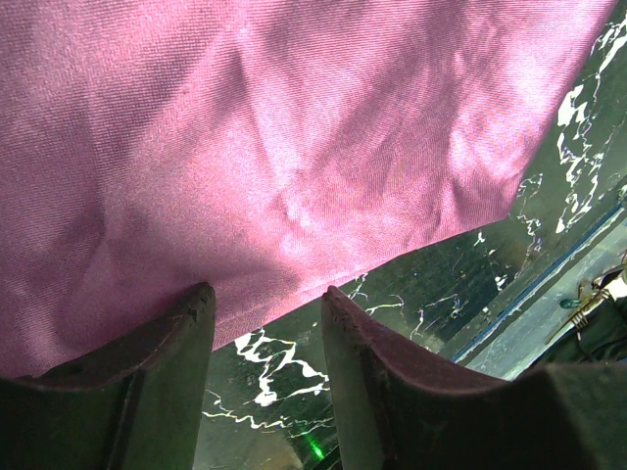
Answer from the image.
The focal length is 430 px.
[INFO] the cloth located at (127, 149) fingertip range: 7.1 cm
